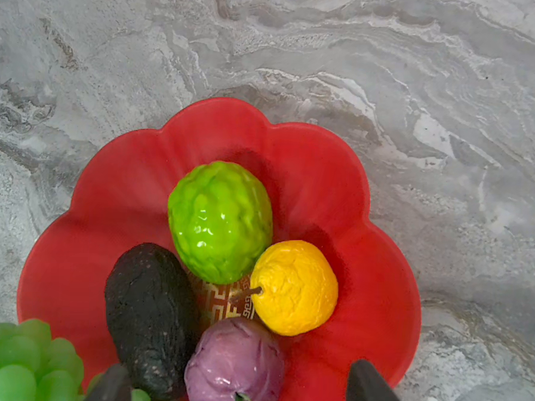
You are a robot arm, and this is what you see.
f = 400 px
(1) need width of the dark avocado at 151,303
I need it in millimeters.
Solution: About 53 millimeters.
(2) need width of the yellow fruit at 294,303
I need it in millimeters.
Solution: About 50 millimeters.
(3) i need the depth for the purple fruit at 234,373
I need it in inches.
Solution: About 8.2 inches.
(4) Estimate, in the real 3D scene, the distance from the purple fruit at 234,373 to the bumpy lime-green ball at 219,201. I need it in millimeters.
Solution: About 87 millimeters.
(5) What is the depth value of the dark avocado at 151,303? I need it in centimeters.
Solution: About 24.2 centimeters.
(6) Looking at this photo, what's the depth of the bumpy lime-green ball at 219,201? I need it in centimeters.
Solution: About 23.9 centimeters.
